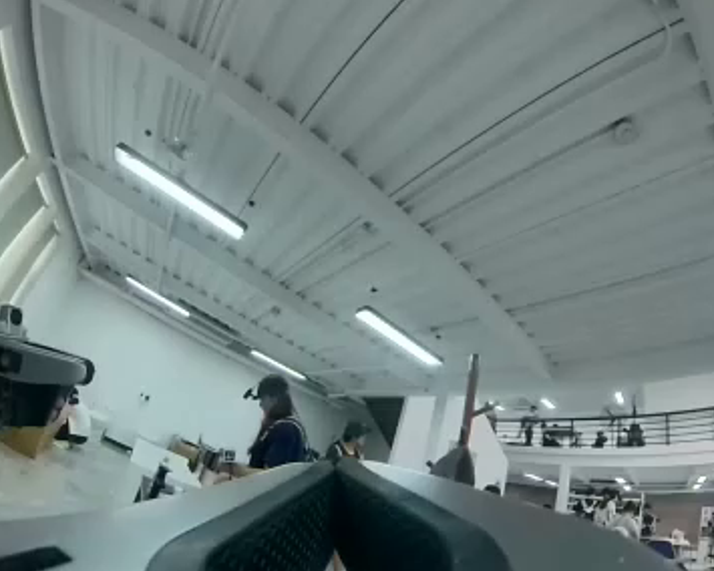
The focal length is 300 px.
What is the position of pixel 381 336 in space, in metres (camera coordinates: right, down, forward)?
(0.325, 0.678, 3.985)

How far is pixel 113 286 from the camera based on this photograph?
173.32 inches

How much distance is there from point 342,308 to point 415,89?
8.280 feet

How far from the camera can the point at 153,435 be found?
14.539 ft

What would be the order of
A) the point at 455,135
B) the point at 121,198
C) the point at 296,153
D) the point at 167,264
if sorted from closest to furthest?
the point at 455,135 → the point at 296,153 → the point at 121,198 → the point at 167,264

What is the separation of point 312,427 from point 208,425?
2.000m

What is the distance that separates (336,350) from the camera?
15.629 ft

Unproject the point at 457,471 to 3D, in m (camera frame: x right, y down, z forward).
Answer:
(0.277, 0.493, 0.714)

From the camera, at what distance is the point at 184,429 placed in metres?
4.718

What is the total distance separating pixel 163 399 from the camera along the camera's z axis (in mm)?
4652

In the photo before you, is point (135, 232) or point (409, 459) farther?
point (409, 459)

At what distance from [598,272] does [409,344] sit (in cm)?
178.9

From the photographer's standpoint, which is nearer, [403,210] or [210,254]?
[403,210]

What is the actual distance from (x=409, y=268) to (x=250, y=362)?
4.080 metres

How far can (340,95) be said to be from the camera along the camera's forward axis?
1542 mm

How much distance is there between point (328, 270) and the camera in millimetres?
2972

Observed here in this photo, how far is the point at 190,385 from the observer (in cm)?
492.8

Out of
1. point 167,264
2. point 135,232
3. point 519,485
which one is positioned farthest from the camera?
point 519,485

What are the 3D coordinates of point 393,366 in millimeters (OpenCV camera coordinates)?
(532, 1172, 4280)

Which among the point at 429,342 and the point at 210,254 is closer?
the point at 210,254

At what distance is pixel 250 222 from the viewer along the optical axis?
2674 millimetres

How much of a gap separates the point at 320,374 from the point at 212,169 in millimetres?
3930

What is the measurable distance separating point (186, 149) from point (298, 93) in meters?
0.778
